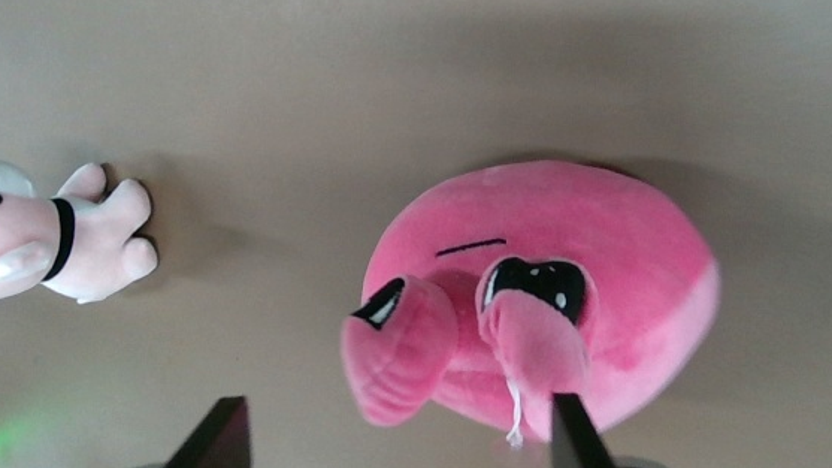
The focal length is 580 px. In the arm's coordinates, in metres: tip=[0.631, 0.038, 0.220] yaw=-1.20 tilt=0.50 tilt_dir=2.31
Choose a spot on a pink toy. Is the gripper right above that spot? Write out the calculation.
Pink toy: at (529, 280)
Spot straight below the gripper: (485, 313)
Error right in the image ≈ 0.013 m
Error up in the image ≈ 0.010 m
Image right, in the arm's axes = (cos(yaw), sin(yaw)) = (cos(-1.20), sin(-1.20)) = (0.362, -0.932)
Image up, in the arm's axes = (-sin(yaw), cos(yaw)) = (0.932, 0.362)
Move = error right × image right + error up × image up = 0.013 × (0.362, -0.932) + 0.010 × (0.932, 0.362) = (0.014, -0.008) m
Target = tip + move = (0.631, 0.038) + (0.014, -0.008) = (0.645, 0.030) m
Length of the move = √(0.014² + (-0.008)²) = 0.016 m
Lined up (within 0.02 m)? 0.016 < 0.02, so yes
